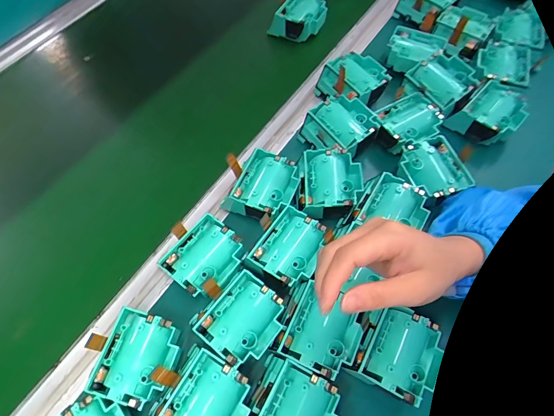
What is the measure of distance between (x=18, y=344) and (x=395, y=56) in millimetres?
852

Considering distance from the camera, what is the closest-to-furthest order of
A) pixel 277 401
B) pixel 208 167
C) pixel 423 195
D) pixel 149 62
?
pixel 277 401 < pixel 423 195 < pixel 149 62 < pixel 208 167

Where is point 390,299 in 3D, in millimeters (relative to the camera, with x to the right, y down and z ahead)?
(74, 59, 226)

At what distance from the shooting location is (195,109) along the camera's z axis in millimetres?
661

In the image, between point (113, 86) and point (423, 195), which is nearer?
point (423, 195)

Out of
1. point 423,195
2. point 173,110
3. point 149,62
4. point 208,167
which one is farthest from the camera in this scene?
point 208,167

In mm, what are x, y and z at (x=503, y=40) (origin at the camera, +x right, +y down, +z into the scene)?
(318, -235, 491)

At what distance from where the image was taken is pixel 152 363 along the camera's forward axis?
0.310 m

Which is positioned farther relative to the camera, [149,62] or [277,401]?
[149,62]

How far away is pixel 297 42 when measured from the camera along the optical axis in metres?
0.556

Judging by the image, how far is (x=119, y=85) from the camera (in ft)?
2.105

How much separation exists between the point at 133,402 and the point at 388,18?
0.641 metres

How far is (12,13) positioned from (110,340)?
896 millimetres

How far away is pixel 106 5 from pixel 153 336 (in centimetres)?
59.0

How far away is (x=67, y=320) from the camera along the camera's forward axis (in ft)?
2.441

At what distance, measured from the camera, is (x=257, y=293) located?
0.332 m

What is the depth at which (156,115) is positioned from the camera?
2.224ft

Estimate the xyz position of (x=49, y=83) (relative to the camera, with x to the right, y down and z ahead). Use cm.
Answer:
(-42.4, -23.2, 65.1)

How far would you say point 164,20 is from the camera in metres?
0.639

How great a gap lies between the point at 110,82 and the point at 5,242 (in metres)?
0.390

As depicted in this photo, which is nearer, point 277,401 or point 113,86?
point 277,401

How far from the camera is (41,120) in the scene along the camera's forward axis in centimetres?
67.7

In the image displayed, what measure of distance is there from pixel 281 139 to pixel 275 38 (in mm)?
204
